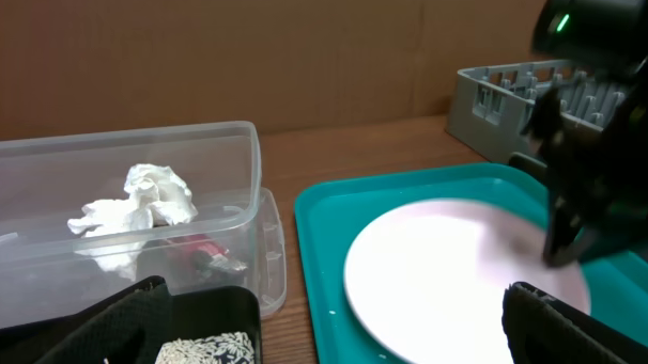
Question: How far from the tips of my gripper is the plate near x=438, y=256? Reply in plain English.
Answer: Something like 26.3 cm.

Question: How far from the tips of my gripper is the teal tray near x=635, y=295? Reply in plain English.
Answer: Something like 33.3 cm.

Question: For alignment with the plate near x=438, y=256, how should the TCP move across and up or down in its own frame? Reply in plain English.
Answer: The gripper should go 9.6 cm right and 14.8 cm down.

